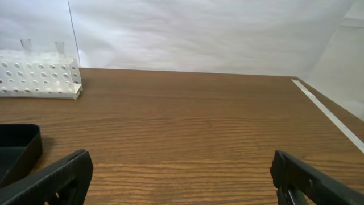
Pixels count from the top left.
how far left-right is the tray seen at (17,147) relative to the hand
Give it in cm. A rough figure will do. For the tray seen at (17,147): 27 cm to the left.
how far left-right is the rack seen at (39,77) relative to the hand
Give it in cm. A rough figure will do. For the rack seen at (39,77): 31 cm to the left.
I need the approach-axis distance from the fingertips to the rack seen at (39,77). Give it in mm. Looks like 303 mm.
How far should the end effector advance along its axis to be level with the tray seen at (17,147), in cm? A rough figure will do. It's 16 cm.
